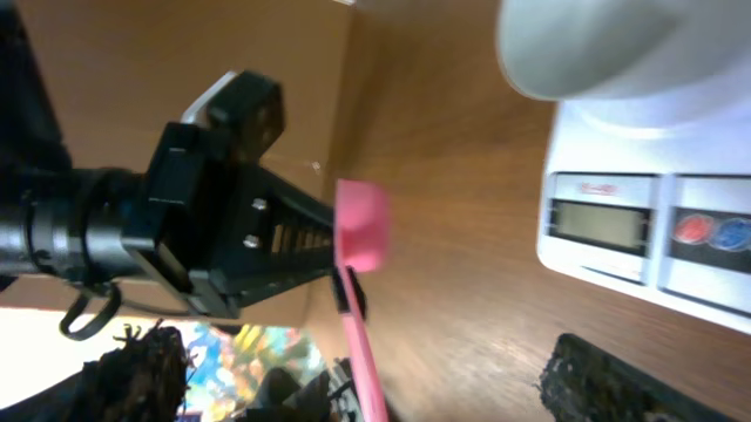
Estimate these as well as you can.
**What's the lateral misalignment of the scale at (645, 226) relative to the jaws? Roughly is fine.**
right by 13 centimeters

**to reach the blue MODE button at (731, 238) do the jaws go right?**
yes

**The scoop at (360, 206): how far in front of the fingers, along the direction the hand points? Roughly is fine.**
8 centimeters

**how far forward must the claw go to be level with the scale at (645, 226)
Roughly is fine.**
10 centimeters

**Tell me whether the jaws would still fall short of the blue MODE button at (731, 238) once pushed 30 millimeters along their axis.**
yes

